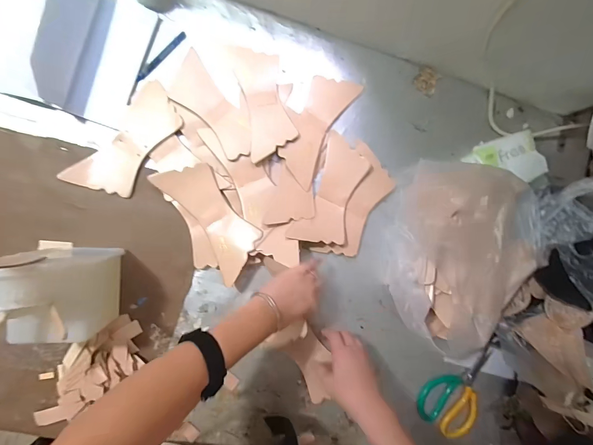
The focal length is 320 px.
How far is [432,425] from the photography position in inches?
24.64

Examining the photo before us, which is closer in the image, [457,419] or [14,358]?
[14,358]

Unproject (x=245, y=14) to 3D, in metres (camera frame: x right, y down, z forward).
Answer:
(-0.092, -0.373, 0.580)

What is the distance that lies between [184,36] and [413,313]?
0.590m

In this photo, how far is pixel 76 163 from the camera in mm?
524

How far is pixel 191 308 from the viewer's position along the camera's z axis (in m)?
0.561

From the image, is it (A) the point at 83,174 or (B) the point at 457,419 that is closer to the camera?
(A) the point at 83,174

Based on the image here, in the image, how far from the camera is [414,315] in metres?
0.470

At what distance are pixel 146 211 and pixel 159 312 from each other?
0.573 ft

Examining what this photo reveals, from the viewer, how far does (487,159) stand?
1.885 ft

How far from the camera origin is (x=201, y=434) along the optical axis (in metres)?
0.564

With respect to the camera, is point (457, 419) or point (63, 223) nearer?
point (63, 223)

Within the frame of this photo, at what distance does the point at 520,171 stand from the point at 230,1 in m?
0.611

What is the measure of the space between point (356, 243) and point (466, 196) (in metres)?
0.198

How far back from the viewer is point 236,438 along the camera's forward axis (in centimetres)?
56.7

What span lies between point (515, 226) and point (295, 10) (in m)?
0.535

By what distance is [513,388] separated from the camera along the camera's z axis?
0.627 m

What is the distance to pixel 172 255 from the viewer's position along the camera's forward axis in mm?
558

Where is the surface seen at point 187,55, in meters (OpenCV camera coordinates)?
(-0.189, -0.289, 0.558)

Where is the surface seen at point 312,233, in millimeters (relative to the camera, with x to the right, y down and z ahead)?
(27, 19, 556)

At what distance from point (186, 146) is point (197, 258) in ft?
0.634
